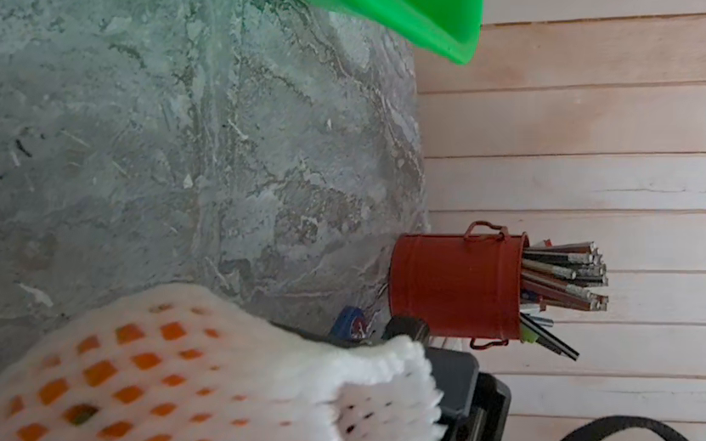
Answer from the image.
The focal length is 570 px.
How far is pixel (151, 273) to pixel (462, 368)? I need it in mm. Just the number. 138
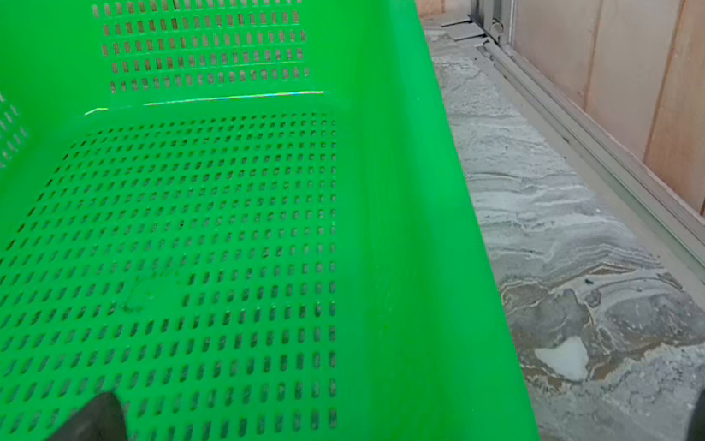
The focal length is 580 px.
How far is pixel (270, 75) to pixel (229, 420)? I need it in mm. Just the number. 216
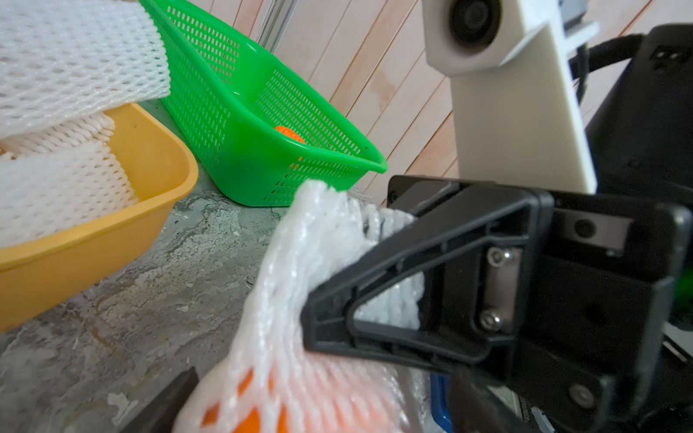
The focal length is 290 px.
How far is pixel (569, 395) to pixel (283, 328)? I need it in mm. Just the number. 90
